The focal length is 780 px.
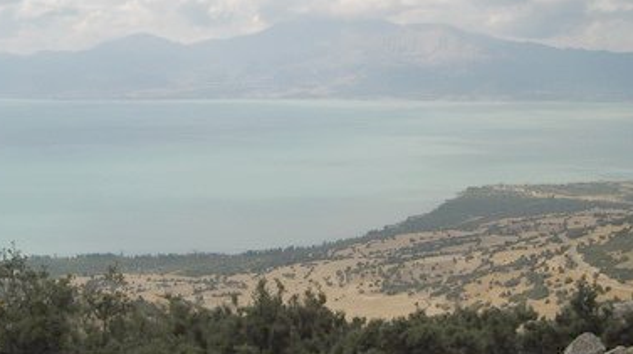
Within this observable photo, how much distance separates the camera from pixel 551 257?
68.0 meters

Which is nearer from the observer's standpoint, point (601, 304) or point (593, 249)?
point (601, 304)

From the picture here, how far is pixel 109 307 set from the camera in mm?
12993

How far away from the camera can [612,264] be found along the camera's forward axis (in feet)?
189

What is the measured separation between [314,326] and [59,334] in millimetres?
10694

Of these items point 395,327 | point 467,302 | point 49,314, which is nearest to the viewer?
point 49,314

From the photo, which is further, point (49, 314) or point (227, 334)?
point (227, 334)

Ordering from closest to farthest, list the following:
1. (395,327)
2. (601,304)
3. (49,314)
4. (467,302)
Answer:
1. (49,314)
2. (395,327)
3. (601,304)
4. (467,302)

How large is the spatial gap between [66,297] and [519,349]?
11.9 meters

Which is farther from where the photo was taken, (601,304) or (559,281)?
(559,281)

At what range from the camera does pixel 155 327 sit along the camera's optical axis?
15807mm

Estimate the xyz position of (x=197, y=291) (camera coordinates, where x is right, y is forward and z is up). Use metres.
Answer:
(-10.52, 70.74, -10.14)

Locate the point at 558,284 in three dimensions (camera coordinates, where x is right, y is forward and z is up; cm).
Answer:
(1678, 5337, -748)

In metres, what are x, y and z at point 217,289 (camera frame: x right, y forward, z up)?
(-8.94, 72.25, -10.23)

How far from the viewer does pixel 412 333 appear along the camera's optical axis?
16.7 meters

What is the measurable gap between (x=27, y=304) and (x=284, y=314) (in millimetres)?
10113

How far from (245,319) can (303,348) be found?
1.82 metres

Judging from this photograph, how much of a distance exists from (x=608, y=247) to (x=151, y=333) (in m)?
59.0

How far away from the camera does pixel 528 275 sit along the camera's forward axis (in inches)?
2387

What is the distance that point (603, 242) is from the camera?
70.6 meters

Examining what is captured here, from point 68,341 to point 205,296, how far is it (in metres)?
56.5

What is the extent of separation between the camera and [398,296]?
64233 mm

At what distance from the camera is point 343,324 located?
21.0 metres
